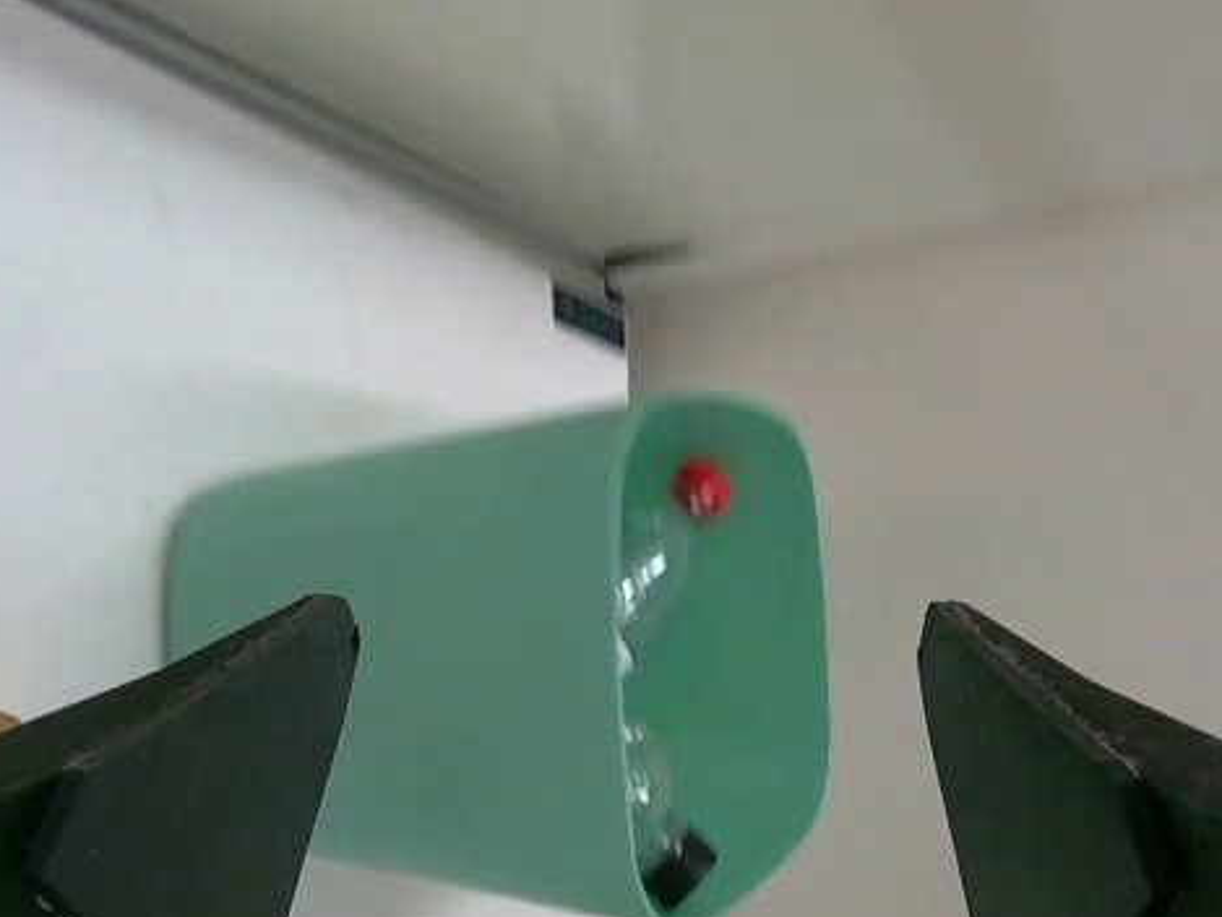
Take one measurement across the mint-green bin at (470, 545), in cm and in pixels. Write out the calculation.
Real size ≈ 17.5 cm
Edge pixels: (479, 434), (521, 896)
Size in pixels = sqrt((521 - 479)^2 + (896 - 434)^2) = 464 px
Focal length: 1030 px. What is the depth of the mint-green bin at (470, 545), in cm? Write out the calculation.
Depth = focal length * real size / size in pixels = 1030 * 17.5 / 464 = 38.8 cm
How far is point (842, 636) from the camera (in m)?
0.829
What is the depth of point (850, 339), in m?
0.838
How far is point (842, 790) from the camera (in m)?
0.823
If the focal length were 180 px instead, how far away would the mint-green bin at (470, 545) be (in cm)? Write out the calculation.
Depth = focal length * real size / size in pixels = 180 * 17.5 / 464 = 6.8 cm
